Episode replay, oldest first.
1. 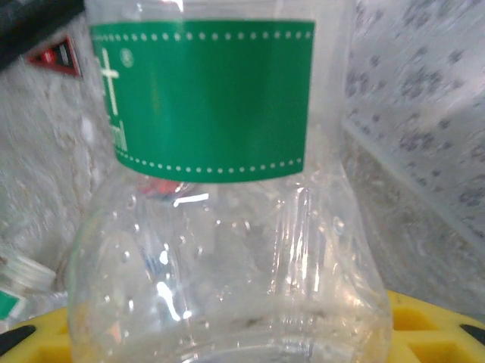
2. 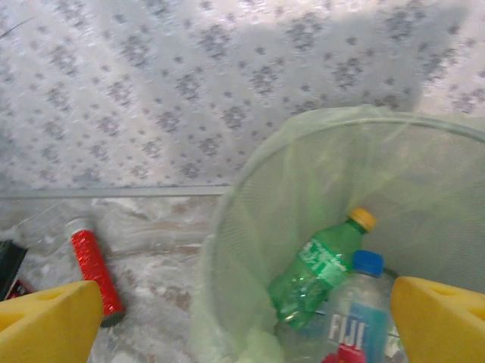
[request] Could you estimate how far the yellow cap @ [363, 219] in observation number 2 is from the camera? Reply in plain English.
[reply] Close to 34.7 cm.
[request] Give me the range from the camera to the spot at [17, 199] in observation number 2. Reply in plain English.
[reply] 69.5 cm.
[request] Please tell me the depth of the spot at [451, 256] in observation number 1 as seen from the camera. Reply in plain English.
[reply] Close to 40.3 cm.
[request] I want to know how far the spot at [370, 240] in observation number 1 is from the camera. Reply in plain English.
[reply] Somewhere near 38.3 cm.
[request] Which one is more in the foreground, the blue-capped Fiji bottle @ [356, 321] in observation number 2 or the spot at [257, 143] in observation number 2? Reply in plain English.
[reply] The blue-capped Fiji bottle @ [356, 321] in observation number 2 is in front.
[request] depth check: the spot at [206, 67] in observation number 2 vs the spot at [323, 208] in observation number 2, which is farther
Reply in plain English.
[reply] The spot at [206, 67] in observation number 2 is further.
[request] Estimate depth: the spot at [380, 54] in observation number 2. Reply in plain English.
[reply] I'd say 38.0 cm.
